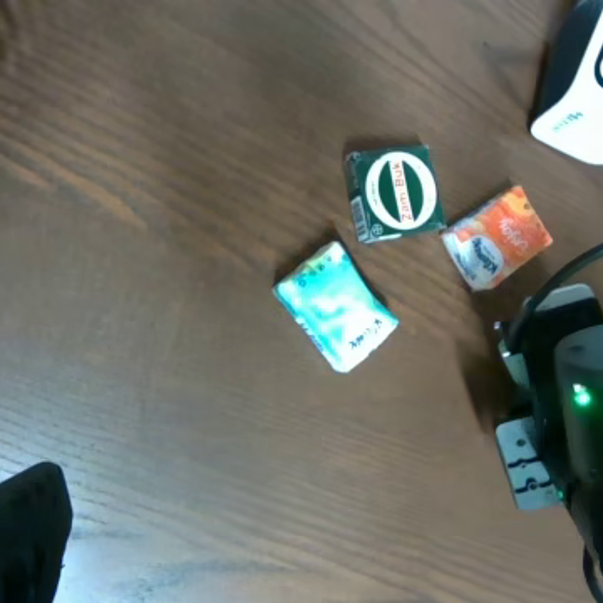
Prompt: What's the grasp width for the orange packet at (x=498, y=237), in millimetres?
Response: 74

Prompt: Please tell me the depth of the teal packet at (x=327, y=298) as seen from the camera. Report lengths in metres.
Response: 0.360

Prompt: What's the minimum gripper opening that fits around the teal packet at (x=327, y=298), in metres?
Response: 0.050

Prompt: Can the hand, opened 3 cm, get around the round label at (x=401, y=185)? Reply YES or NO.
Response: NO.

